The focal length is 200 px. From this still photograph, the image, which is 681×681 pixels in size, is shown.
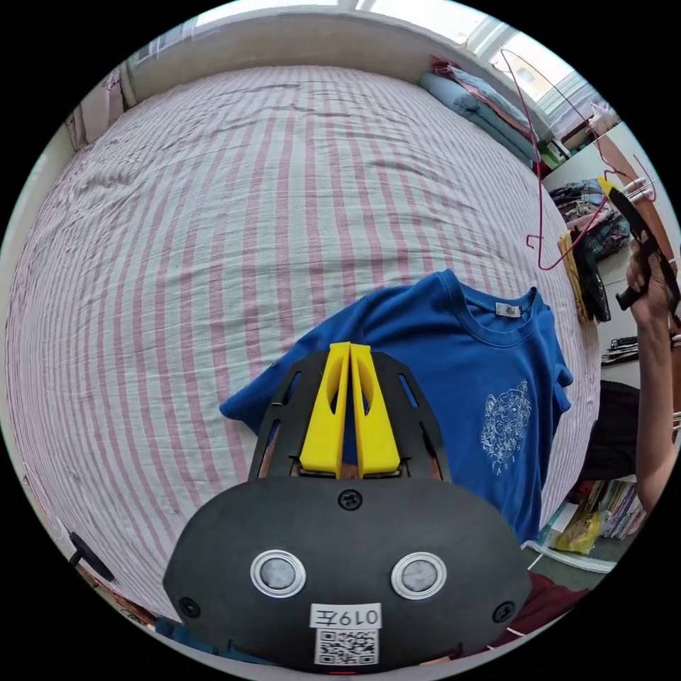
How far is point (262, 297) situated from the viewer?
243 mm

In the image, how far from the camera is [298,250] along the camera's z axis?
0.26 metres

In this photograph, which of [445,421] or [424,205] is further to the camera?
[424,205]

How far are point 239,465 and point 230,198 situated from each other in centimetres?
39.6

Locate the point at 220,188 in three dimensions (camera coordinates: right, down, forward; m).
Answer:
(-0.208, -0.262, 0.233)

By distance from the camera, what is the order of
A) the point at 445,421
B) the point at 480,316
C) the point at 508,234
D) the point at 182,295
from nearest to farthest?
1. the point at 182,295
2. the point at 445,421
3. the point at 480,316
4. the point at 508,234

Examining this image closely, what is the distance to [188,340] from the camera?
8.41 inches

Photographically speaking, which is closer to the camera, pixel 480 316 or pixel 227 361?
pixel 227 361

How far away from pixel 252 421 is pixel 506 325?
1.542 feet

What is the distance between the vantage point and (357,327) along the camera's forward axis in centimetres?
25.3

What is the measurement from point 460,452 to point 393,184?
1.632 feet

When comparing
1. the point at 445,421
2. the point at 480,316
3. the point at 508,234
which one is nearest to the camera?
the point at 445,421

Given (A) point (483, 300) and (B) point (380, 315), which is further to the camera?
(A) point (483, 300)

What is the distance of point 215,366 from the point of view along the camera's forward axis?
0.22 metres

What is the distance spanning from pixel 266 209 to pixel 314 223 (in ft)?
0.26

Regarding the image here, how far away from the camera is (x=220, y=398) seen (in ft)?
0.72

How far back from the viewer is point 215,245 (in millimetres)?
227

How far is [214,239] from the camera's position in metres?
0.23

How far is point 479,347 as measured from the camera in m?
0.30

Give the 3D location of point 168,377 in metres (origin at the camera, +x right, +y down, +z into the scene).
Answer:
(-0.237, 0.044, 0.203)

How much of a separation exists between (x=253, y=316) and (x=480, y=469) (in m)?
0.45

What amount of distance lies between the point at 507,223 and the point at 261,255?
63.7 centimetres

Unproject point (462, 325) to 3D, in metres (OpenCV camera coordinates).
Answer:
(0.193, -0.032, 0.294)
